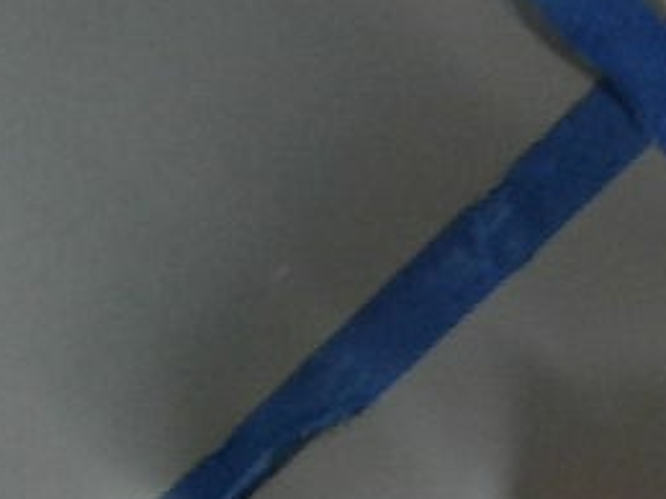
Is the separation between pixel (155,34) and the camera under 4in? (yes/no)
No.

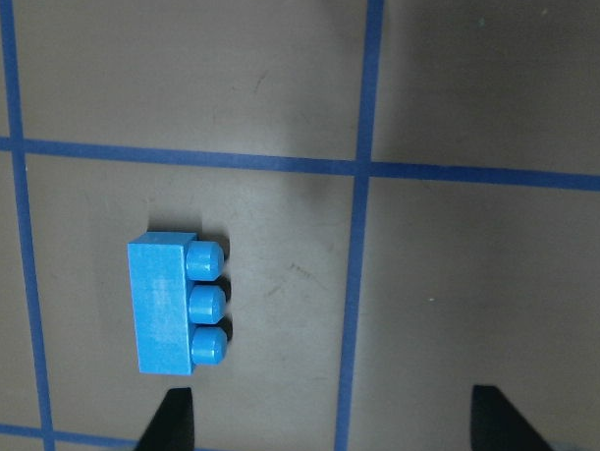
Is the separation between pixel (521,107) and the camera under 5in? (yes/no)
No.

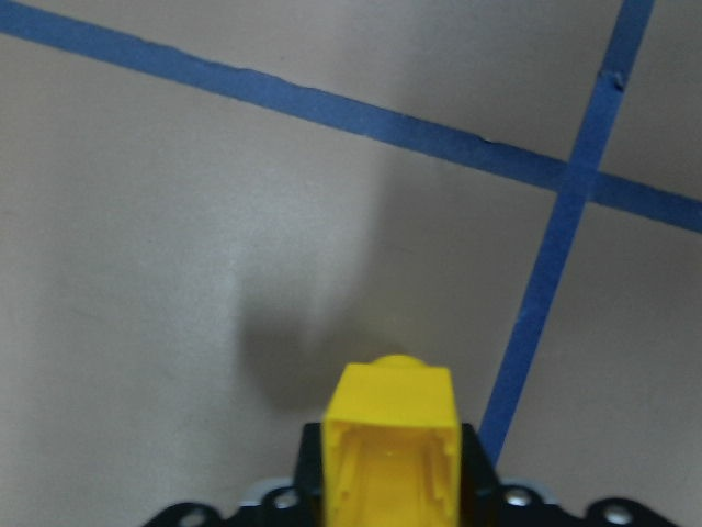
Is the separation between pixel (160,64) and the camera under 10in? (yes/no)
Yes.

